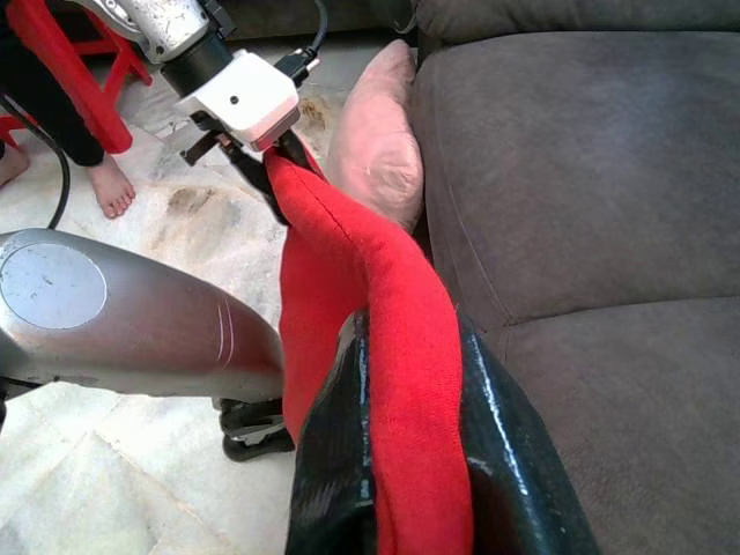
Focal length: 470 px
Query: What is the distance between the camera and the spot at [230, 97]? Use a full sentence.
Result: The spot at [230, 97] appears at a camera distance of 28.1 cm.
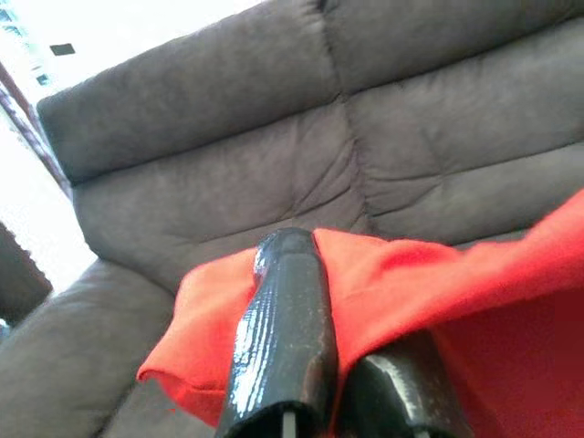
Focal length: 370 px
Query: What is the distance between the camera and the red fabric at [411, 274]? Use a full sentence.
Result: The red fabric at [411, 274] appears at a camera distance of 6.8 cm.
